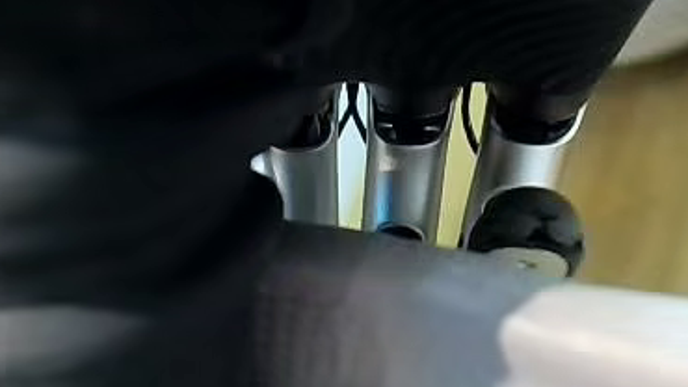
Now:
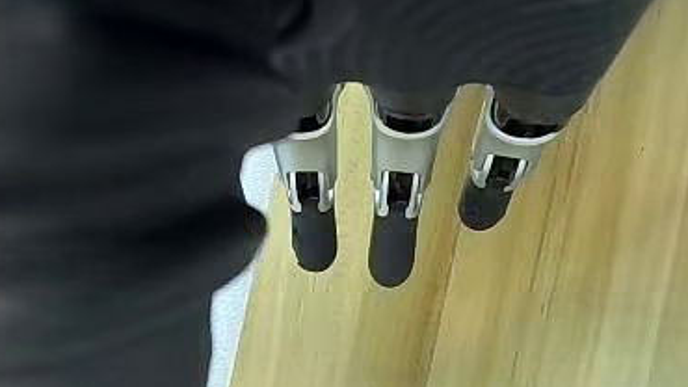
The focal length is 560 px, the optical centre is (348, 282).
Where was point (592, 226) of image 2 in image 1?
hidden
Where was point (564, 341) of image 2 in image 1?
out of view
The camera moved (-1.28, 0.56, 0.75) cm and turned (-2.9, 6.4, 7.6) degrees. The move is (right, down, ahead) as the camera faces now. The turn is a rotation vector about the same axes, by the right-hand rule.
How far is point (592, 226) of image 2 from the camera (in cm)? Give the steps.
Match in image 1: hidden, so can't triangulate
Depth by eye ~ 15.9 cm
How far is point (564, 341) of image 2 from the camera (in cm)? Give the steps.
Match in image 1: out of view, so can't triangulate
Depth by eye ~ 16.2 cm
